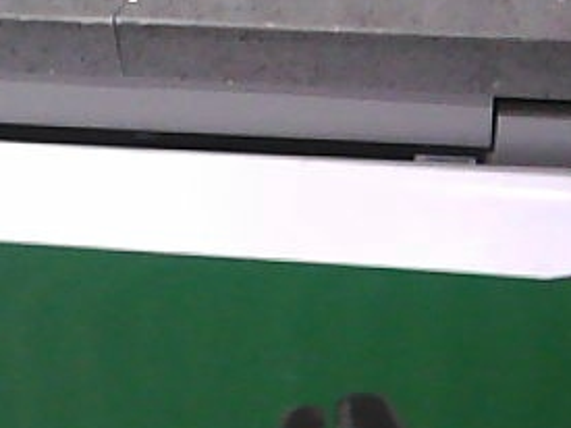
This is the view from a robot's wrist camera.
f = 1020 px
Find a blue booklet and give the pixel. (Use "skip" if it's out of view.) skip
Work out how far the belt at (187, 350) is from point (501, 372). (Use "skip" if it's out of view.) 12.7 cm
